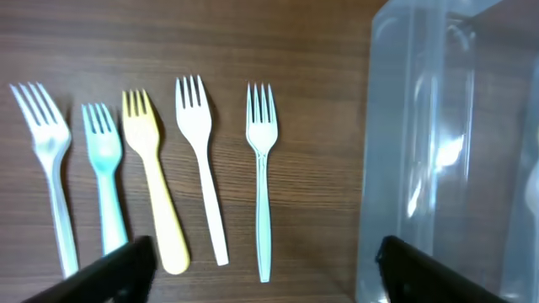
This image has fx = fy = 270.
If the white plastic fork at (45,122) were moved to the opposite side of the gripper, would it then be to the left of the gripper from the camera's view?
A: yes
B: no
B
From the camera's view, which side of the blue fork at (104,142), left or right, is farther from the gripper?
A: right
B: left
B
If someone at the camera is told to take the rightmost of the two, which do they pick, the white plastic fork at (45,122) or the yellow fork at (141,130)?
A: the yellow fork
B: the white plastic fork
A
